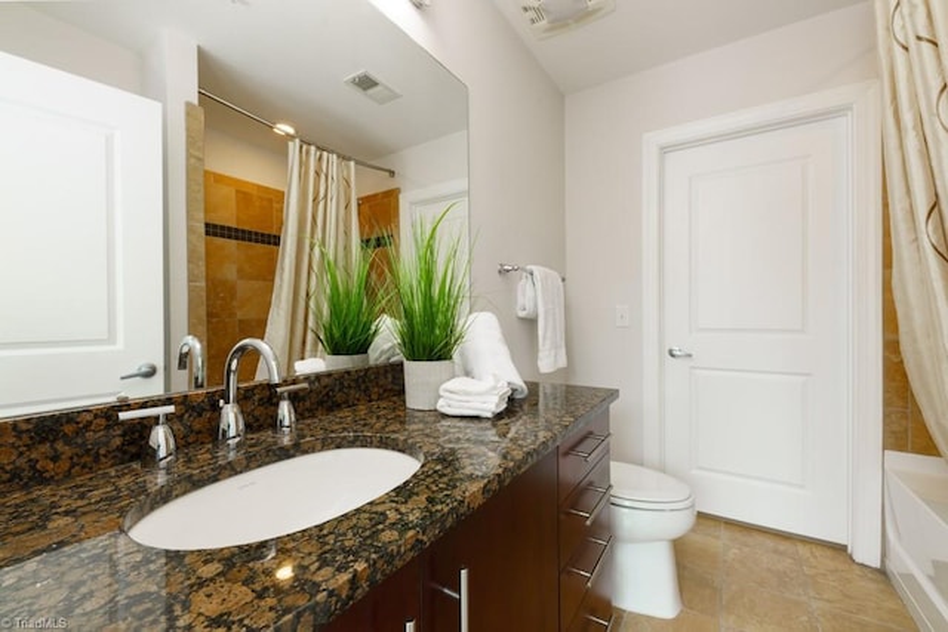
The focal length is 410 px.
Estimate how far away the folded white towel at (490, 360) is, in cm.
126.6
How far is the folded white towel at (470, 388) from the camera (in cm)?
105.3
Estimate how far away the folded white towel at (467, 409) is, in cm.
102.7
